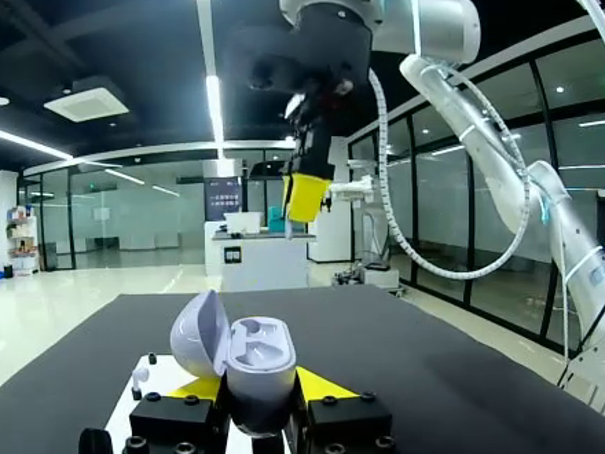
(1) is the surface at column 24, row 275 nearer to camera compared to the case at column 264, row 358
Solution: No.
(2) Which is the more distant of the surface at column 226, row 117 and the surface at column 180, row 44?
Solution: surface at column 226, row 117
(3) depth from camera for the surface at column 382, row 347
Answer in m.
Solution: 0.38
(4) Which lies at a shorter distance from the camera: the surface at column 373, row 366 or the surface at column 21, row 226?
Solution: surface at column 373, row 366
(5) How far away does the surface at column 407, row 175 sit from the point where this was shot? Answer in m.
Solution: 3.50
